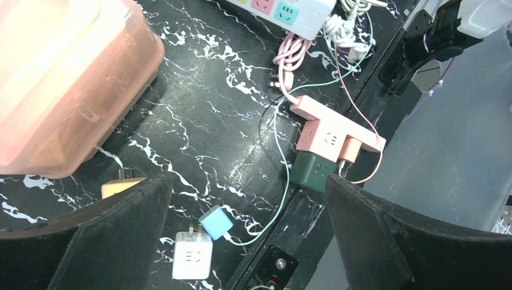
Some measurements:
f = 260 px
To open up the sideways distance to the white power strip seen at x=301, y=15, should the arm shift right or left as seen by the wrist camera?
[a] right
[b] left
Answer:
b
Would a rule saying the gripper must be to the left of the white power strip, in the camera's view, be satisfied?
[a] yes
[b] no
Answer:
a
